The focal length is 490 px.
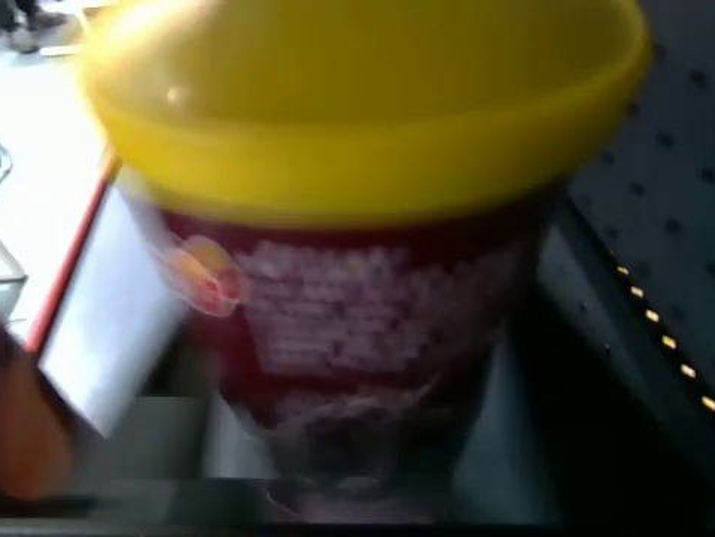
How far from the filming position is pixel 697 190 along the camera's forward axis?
18.9cm

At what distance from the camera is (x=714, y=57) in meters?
0.179

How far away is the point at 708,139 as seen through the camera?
18.4cm

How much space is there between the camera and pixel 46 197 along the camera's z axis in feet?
5.695

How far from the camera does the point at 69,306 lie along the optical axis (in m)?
0.273

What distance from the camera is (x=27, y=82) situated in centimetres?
236.5

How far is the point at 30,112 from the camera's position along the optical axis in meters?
2.154

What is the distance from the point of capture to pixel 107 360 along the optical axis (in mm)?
250

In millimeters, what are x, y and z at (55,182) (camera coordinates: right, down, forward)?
(-1159, -328, 1784)

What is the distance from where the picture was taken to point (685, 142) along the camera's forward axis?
0.192m

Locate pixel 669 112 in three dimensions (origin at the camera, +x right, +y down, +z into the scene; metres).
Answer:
(0.121, -0.061, 0.199)

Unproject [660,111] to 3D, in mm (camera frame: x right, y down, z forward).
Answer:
(120, -62, 202)

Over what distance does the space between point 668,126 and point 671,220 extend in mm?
37
